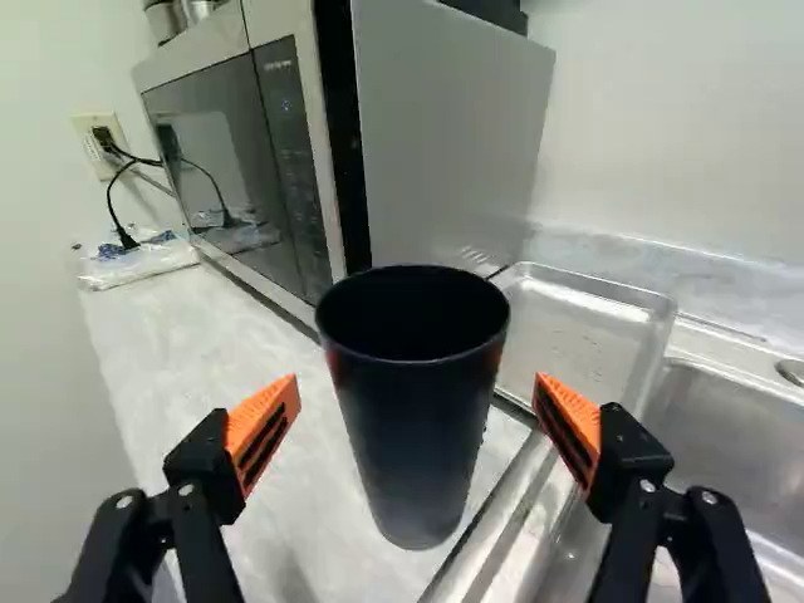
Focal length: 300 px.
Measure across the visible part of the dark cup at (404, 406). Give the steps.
Physical size ≈ 6.8 cm
Opposite edges: (346, 423), (492, 382)
Size in pixels = √((492 − 346)² + (423 − 382)²) = 152 px
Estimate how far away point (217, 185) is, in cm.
37.3
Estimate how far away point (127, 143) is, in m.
0.545
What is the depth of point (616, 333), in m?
0.389
